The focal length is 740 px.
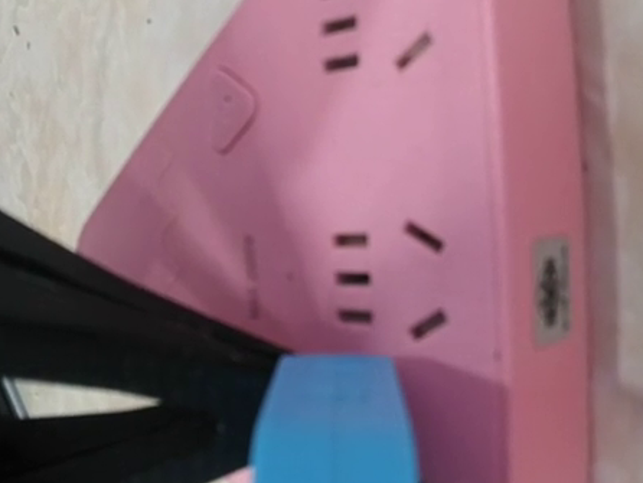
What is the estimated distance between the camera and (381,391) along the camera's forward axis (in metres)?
0.092

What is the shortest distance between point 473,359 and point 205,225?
6.2 cm

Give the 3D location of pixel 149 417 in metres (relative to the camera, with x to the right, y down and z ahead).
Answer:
(-0.031, 0.031, 0.128)

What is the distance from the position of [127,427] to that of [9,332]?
0.127 ft

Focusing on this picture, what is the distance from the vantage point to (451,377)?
0.107 m

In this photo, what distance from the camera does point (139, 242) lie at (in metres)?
0.161

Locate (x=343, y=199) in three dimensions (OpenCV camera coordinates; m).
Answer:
(0.004, -0.007, 0.117)

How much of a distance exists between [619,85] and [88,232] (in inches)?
4.96

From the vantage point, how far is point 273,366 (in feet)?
0.388

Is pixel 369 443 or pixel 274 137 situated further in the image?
pixel 274 137

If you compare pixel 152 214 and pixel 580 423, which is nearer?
pixel 580 423

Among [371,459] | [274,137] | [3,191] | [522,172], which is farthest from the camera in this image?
[3,191]

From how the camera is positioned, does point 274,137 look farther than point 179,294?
No

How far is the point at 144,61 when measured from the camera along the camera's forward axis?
254 millimetres

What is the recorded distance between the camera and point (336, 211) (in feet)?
0.388

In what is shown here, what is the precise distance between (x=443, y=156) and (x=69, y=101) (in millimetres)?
259

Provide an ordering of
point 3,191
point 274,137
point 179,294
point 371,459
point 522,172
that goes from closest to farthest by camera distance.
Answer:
point 371,459 < point 522,172 < point 274,137 < point 179,294 < point 3,191

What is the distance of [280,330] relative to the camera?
5.15 inches

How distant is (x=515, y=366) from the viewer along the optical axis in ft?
0.332

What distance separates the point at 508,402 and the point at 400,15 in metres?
0.058

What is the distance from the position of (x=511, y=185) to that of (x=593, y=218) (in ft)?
0.099

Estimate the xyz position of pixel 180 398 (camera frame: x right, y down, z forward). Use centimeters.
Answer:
(-2.2, 2.4, 11.2)

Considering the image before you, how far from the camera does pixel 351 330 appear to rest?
119mm
